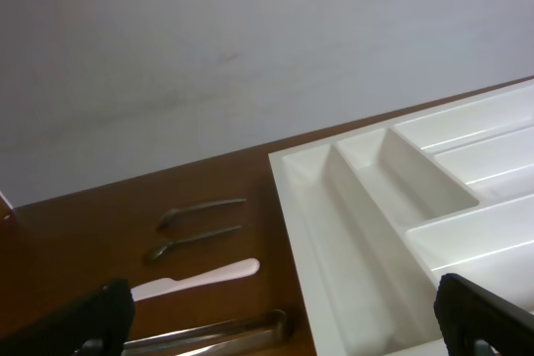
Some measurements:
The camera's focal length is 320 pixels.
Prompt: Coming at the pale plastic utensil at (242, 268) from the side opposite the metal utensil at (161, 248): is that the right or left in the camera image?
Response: right

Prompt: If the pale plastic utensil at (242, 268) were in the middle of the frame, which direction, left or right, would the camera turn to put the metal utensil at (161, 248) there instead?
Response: left

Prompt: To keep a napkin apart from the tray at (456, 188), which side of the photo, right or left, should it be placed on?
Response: left

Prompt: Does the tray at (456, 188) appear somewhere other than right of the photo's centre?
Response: no

